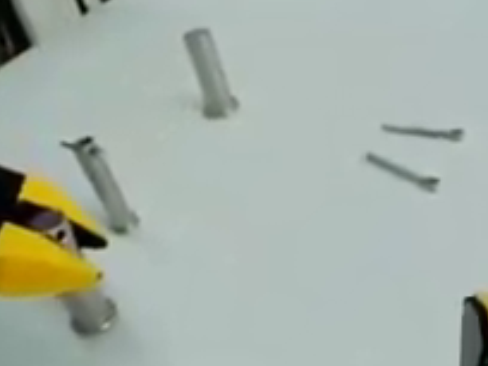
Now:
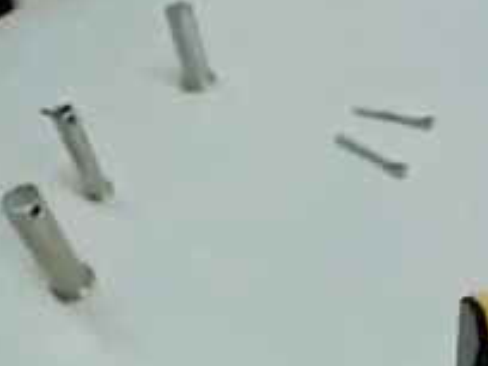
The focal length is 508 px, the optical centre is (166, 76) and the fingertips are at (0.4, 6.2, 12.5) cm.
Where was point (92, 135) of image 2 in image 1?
[114, 167]
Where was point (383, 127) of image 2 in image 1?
[413, 143]
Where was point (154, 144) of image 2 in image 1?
[179, 173]
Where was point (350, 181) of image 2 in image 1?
[379, 199]
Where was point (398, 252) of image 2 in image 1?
[431, 267]
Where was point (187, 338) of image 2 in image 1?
out of view
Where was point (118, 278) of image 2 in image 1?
[141, 308]
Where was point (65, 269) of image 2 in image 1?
[88, 304]
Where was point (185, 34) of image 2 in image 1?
[205, 61]
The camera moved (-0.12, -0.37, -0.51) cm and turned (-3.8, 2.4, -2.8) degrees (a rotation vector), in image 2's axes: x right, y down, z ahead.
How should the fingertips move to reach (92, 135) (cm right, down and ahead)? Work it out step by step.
Match in image 1: (114, 167)
Lens distortion: small
Corrected for the turn = (114, 167) rotated by (3.8, -2.4, 2.8) degrees = (89, 130)
Shift in y = 130 - 135 = -5 px, too small to triangulate
Depth ≈ 36.4 cm
Right of the camera = (x - centre x) × depth / focal length = (92 - 166) × 36.4 / 508 = -5.3 cm
Down from the camera = (y - centre y) × depth / focal length = (135 - 76) × 36.4 / 508 = 4.2 cm
From the fingertips = (right, down, depth) - fingertips = (-5.3, 4.2, 36.4) - (0.4, 6.2, 12.5) = (-5.7, -2.0, 23.9) cm
Between the fingers? no
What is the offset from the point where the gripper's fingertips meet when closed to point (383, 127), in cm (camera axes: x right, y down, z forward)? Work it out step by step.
Match in image 1: (413, 143)
Lens distortion: too large to triangulate
Depth ≈ 28.3 cm
Right of the camera ≈ 13.0 cm
Down from the camera ≈ 3.1 cm
From the fingertips = (right, down, depth) - fingertips = (13.0, 3.1, 28.3) - (0.4, 6.2, 12.5) = (12.6, -3.1, 15.8) cm
Between the fingers? no
